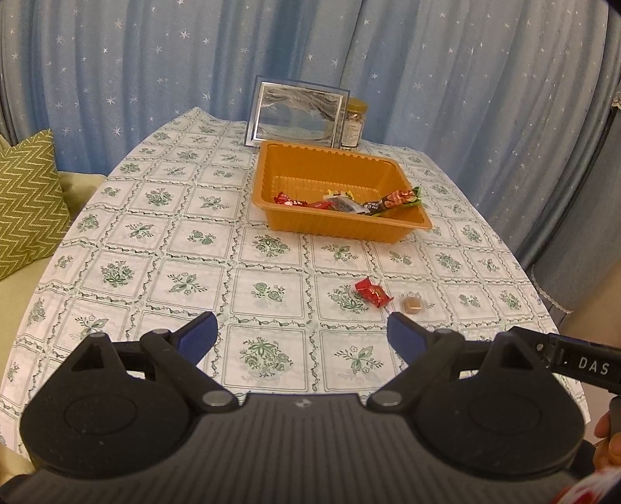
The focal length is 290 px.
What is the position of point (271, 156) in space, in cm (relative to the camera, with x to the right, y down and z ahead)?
(-5.8, -16.5, 52.2)

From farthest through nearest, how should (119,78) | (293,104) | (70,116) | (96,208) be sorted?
(70,116) > (119,78) > (293,104) > (96,208)

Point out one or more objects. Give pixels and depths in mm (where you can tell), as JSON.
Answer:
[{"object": "orange tray", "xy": [338, 226], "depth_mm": 421}, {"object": "long bar", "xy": [392, 201], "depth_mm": 460}, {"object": "red wrapped candy", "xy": [372, 292], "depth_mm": 351}, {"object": "floral cloth", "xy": [163, 240], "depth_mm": 376}, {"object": "green zigzag cushion", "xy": [27, 202]}, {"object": "lidded jar", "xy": [352, 123], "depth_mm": 670}]

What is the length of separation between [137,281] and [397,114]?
86.5 cm

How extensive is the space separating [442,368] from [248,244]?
1.168ft

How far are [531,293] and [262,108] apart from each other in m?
0.689

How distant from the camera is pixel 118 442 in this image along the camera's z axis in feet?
0.127

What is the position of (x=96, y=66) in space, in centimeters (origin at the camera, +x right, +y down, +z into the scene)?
(-66.7, -58.2, 62.2)

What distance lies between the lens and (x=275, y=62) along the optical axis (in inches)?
29.48

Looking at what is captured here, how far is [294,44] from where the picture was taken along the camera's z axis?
28.06 inches

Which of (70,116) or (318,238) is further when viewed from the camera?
(70,116)

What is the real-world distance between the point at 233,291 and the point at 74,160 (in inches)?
40.84

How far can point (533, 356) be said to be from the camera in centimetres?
6.4

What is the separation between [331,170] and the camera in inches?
21.67

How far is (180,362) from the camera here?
0.074 metres

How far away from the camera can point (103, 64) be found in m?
0.607

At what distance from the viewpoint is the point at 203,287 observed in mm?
333

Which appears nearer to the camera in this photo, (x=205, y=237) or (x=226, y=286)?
(x=226, y=286)
